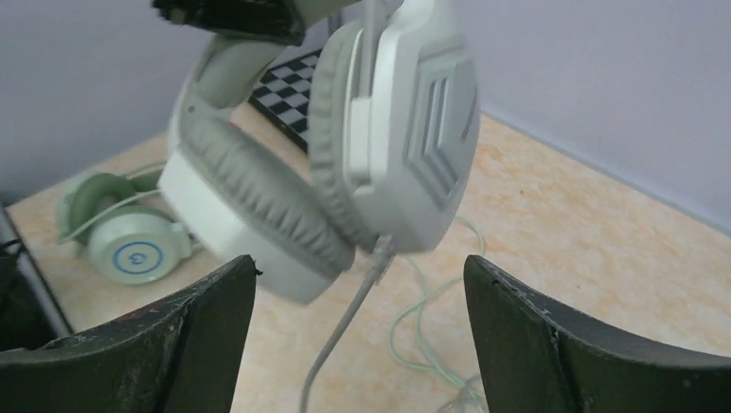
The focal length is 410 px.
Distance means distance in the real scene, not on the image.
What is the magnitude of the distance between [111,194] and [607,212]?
0.694 meters

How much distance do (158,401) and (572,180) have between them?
0.683m

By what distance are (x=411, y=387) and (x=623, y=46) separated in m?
0.540

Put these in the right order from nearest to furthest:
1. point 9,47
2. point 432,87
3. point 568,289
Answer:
point 432,87, point 568,289, point 9,47

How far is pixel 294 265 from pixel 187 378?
3.51 inches

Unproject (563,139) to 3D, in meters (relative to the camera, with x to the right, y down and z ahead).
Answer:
(0.344, -0.117, 0.706)

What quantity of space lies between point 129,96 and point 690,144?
896 mm

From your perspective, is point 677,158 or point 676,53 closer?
point 676,53

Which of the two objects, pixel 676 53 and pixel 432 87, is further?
pixel 676 53

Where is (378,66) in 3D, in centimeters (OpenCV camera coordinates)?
(0.5, -5.2, 15.2)

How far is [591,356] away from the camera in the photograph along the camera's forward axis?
0.066 meters

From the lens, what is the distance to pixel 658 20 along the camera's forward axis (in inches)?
20.66

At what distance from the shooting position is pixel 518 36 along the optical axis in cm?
67.4

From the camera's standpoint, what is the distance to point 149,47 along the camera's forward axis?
70.5 cm

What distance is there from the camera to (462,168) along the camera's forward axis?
185mm

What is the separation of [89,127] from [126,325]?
2.517ft

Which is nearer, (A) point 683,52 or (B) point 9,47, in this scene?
(A) point 683,52

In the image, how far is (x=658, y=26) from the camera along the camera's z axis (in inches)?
20.79

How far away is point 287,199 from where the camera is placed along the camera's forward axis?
17.5cm

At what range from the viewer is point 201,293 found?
0.338 feet

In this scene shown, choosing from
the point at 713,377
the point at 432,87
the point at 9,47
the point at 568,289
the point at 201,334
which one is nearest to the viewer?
the point at 713,377

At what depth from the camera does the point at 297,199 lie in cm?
17.8

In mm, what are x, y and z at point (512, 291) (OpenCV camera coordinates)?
(38, 22, 106)
